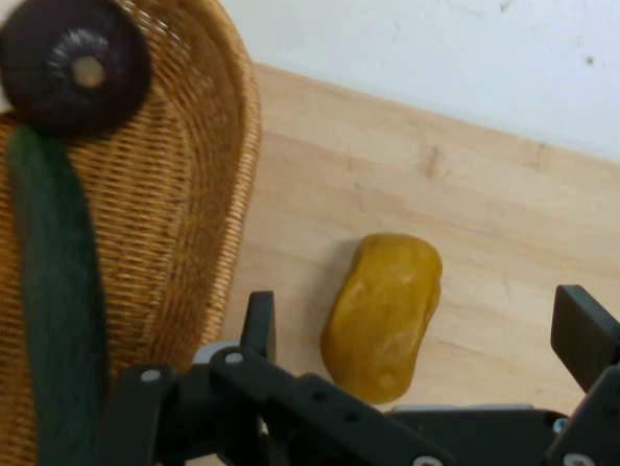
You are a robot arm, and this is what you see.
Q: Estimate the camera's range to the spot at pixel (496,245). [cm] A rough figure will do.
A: Estimated at 39 centimetres.
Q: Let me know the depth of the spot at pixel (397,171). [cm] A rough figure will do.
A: It's about 40 centimetres away.
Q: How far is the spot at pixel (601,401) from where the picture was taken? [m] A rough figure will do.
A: I'd estimate 0.11 metres.
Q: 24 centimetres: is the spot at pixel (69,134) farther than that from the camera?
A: yes
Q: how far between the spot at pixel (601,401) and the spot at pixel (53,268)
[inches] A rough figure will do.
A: My estimate is 10 inches.
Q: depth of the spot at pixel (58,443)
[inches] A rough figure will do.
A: 11 inches, roughly.
